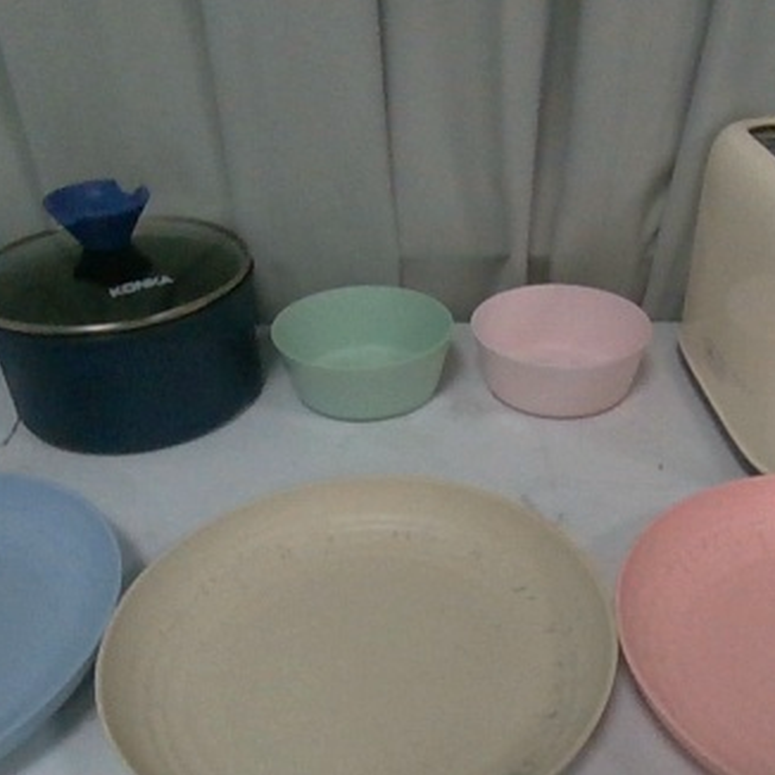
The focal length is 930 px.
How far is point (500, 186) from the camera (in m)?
0.633
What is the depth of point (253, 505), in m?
0.492
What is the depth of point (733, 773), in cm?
36.0
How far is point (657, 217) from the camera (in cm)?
64.7
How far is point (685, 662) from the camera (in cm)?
42.7
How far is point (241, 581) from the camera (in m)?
0.466
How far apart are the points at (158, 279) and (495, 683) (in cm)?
31.1
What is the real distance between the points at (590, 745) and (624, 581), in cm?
8.9
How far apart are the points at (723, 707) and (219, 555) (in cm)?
25.4
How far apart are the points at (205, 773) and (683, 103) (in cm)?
48.9
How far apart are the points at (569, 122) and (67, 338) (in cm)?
34.4
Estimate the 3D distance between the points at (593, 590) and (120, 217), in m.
0.362
